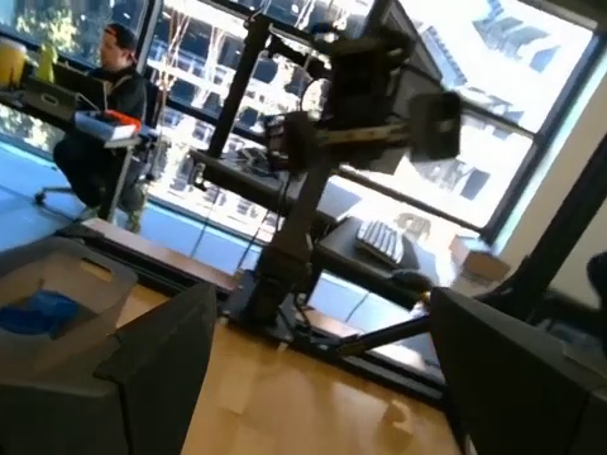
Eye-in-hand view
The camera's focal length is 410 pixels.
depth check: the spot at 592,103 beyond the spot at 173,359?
yes
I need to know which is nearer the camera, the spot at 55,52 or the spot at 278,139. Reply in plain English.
Looks like the spot at 278,139.
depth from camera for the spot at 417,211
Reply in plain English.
Depth: 11.9 ft.
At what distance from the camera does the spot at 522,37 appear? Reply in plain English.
Somewhere near 10.8 ft.
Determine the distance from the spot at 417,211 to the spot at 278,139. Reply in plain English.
Around 11.1 ft.
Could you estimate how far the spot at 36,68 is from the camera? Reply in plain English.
6.6 ft, roughly.
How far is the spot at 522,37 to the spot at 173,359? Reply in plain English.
Estimated: 13.0 ft.
